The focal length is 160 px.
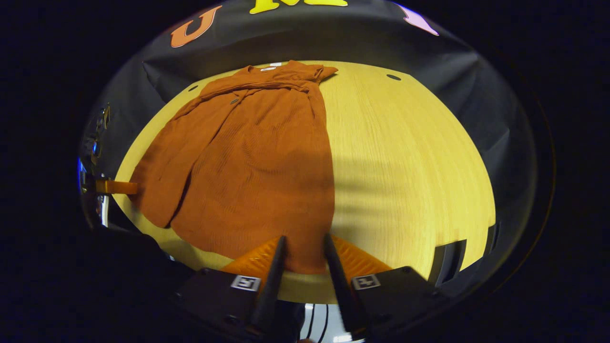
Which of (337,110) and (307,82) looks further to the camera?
(307,82)

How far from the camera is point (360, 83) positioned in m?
0.33

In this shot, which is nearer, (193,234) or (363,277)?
(363,277)

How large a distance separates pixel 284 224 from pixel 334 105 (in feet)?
0.82

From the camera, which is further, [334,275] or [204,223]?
[204,223]

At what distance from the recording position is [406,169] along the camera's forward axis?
17.3 cm

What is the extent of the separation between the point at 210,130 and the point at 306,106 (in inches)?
7.24

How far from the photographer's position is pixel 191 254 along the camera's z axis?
125 millimetres

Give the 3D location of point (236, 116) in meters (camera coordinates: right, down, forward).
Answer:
(-0.133, -0.128, 0.249)

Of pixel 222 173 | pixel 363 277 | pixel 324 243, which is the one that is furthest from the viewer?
pixel 222 173

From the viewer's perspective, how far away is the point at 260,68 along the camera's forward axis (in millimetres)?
431

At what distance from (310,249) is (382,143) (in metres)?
0.19

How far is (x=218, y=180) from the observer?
175mm

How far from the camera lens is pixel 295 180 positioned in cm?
17.2

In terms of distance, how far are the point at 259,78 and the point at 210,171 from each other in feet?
1.10

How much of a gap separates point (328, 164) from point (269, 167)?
71 millimetres

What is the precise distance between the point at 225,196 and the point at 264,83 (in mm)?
321

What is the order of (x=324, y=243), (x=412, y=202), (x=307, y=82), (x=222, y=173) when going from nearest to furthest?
(x=324, y=243) < (x=412, y=202) < (x=222, y=173) < (x=307, y=82)

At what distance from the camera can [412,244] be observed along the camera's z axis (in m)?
0.12

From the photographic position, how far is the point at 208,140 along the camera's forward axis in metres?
0.21

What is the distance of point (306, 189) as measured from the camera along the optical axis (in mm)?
166

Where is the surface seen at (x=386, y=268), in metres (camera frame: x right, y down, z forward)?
(0.053, 0.069, 0.072)

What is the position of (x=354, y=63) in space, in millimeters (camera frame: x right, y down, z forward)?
(206, -542, 454)
